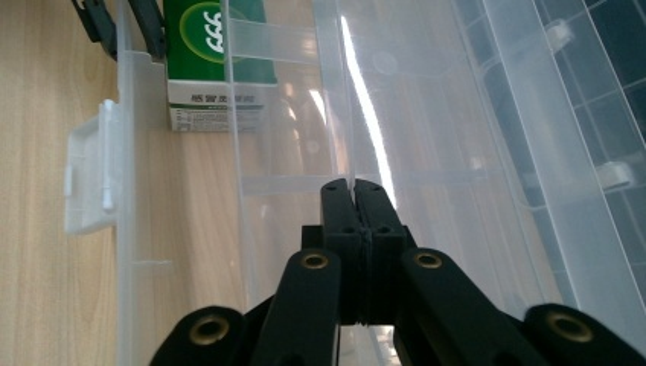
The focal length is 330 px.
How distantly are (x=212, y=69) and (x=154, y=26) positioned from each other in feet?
0.140

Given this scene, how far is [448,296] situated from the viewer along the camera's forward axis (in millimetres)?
60

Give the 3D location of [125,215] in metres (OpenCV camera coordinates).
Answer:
(-0.101, 0.017, 0.170)

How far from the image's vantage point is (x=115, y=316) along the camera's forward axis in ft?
0.768

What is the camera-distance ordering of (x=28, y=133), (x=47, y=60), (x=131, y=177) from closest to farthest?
(x=131, y=177), (x=28, y=133), (x=47, y=60)

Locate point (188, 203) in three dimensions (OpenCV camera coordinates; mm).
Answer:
(-112, 17, 276)

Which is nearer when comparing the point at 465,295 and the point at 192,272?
the point at 465,295

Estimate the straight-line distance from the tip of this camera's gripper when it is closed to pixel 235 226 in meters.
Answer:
0.194

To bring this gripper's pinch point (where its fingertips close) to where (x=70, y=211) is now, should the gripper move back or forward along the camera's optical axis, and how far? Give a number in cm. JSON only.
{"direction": "forward", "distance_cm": 8.2}

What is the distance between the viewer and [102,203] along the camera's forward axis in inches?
6.60

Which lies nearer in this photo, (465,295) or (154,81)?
(465,295)

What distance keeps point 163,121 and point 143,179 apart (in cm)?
5.5

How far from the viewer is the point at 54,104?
26.0 centimetres

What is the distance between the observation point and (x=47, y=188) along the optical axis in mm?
242

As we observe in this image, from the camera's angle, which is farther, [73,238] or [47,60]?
[47,60]

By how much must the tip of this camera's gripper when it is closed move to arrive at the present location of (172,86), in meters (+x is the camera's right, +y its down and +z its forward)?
(-0.112, -0.073, 0.116)

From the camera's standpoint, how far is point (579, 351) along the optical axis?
1.98 inches

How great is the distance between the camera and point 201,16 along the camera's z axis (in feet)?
0.797

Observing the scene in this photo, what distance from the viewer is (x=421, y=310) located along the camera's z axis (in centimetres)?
6.2

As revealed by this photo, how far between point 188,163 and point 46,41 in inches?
5.93

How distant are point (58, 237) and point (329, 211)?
0.793 ft

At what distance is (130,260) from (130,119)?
3.23 inches

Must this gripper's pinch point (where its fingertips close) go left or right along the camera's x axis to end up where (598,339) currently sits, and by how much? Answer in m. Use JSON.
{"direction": "right", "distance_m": 0.035}

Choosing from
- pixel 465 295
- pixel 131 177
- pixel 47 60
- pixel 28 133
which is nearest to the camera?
pixel 465 295

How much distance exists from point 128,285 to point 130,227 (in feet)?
0.097

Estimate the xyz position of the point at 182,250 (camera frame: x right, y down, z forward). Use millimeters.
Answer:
(-112, 54, 263)

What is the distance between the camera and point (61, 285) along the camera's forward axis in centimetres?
22.8
